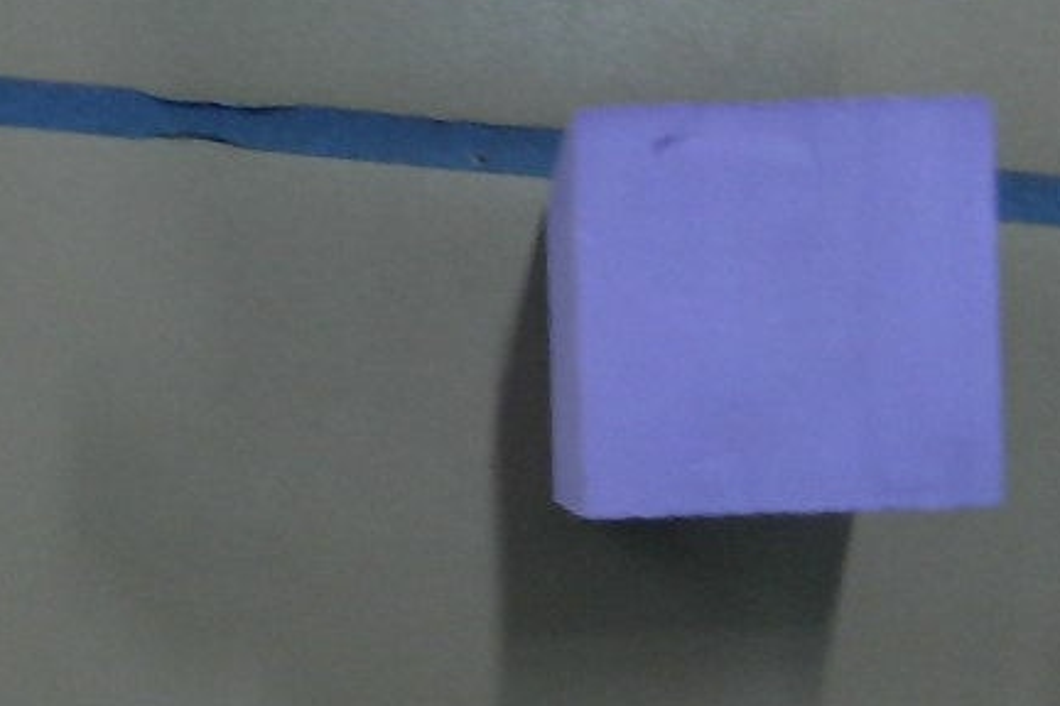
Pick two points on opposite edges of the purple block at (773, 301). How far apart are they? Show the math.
Actual span ≈ 5.8 cm
Edges: (768, 103), (779, 510)
Span in pixels = sqrt((779 - 768)^2 + (510 - 103)^2) = 407 px
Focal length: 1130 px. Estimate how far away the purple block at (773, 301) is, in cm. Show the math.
Distance from the camera = focal length * actual span / span in pixels = 1130 * 5.8 / 407 = 16.1 cm
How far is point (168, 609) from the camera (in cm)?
21.9
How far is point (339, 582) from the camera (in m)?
0.22
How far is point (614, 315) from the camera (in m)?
0.16
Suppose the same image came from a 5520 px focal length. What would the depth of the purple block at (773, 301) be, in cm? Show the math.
Distance from the camera = focal length * actual span / span in pixels = 5520 * 5.8 / 407 = 78.7 cm
